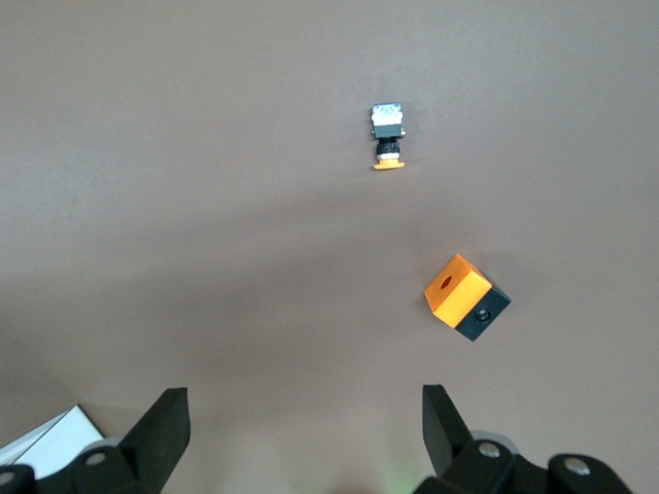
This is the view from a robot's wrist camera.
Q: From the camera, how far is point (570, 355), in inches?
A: 22.1 in
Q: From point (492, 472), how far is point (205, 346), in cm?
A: 56.2 cm
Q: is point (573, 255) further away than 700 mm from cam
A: No
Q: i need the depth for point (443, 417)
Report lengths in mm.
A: 124 mm
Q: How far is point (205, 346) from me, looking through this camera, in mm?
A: 600 mm
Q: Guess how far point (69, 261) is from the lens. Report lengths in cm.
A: 58.0 cm
